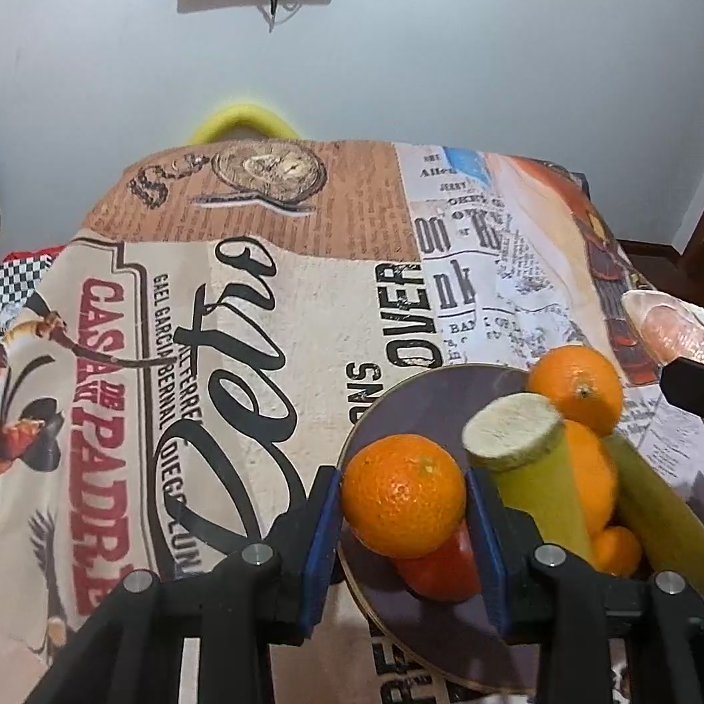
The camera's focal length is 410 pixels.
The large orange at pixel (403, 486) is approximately 3 cm in width.
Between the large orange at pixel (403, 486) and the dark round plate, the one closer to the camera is the large orange.
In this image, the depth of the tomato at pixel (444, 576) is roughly 15 cm.
